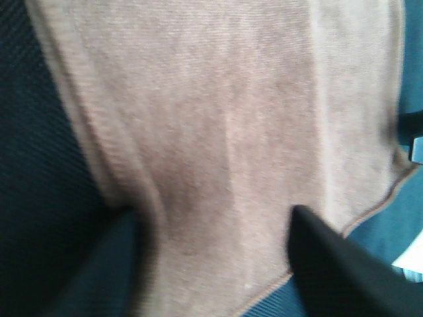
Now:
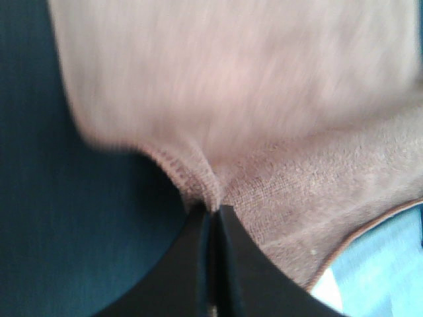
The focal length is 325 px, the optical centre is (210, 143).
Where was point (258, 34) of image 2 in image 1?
[273, 89]
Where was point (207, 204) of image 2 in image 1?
on the gripper
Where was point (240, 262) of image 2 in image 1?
on the gripper
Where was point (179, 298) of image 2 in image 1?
on the gripper
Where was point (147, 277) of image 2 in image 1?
on the gripper
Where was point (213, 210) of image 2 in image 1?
on the gripper
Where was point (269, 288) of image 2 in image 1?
on the gripper
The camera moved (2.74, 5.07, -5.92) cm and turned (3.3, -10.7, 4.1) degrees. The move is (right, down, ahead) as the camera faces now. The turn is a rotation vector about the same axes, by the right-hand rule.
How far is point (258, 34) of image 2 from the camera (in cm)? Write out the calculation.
In image 1: (273, 89)
Lens distortion: small
With the camera's turn undone = (273, 89) rotated by (-3.3, 10.7, -4.1) degrees = (335, 99)
Shift in x = 335 − 258 = 77 px
Pixels from centre = 335 − 210 = 125 px
Depth = (focal length × move right − pixels from centre × move ahead) ÷ shift = (325 × 2.74 − 125 × (-5.92)) ÷ 77 = (890.5 − (-740)) ÷ 77 = 1630.5 ÷ 77 = 21.2 cm
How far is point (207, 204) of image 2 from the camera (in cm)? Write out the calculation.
In image 1: it moves with the camera, so can't triangulate
Estimated depth ≈ 11.7 cm
